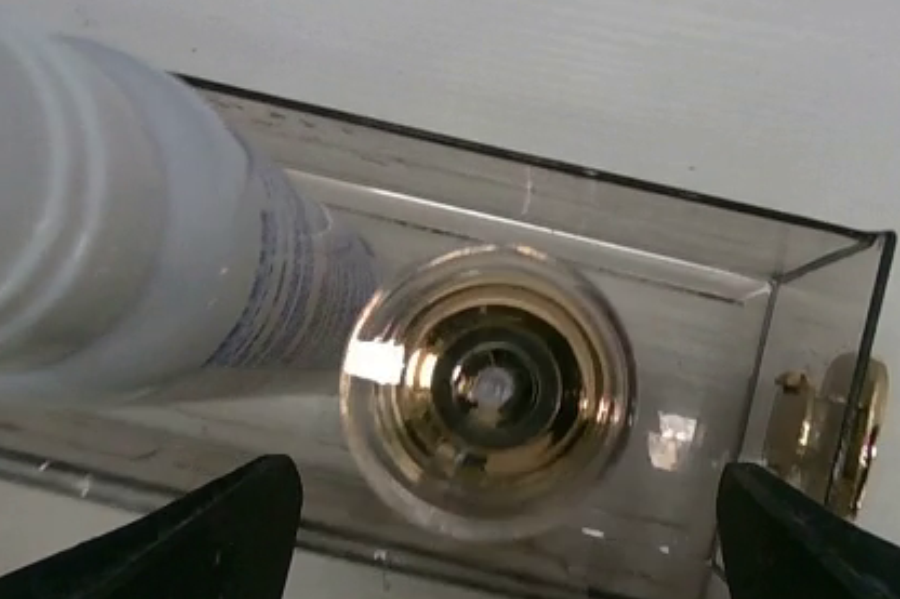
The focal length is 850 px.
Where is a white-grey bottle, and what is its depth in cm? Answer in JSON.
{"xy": [48, 217], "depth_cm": 6.8}
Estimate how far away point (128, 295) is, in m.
0.079
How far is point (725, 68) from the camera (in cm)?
21.6
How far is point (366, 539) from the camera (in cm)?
21.2
